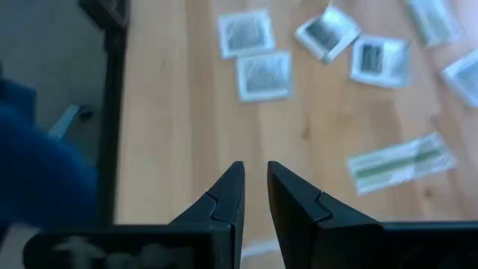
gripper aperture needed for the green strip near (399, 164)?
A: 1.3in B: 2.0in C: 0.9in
A
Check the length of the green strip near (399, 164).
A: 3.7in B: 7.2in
A
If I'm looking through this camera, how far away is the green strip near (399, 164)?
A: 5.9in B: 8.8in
B
